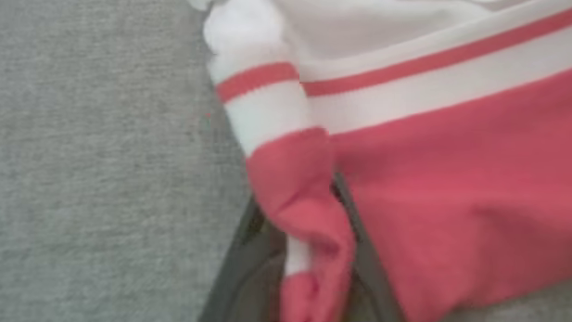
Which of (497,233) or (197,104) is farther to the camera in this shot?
(197,104)

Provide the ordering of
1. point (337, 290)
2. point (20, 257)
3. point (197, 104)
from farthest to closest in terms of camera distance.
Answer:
point (197, 104) → point (20, 257) → point (337, 290)

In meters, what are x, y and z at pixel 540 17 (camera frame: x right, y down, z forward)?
(0.056, -0.032, 0.096)

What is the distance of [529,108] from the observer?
95 mm

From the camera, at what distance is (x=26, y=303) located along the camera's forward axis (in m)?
0.087

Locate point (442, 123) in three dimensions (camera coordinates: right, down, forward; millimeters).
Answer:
(33, -8, 94)

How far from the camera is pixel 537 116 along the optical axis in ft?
0.310

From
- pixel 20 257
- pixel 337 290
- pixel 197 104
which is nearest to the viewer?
pixel 337 290

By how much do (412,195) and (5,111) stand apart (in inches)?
3.92

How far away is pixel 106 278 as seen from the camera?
0.089 m

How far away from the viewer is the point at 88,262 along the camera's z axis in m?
0.091

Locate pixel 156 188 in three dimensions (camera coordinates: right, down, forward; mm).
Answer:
(-28, 6, 99)

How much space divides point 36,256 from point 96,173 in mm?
21

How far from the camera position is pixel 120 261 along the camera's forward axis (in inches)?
3.58

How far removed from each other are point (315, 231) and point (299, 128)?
0.019 metres

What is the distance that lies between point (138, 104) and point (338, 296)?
0.071 meters

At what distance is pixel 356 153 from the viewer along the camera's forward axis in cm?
9.4

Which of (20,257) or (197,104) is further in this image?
(197,104)

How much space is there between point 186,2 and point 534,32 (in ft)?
0.312

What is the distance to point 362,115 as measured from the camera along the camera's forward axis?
0.096 metres

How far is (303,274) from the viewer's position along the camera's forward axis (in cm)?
7.5

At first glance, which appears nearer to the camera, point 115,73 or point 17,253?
point 17,253
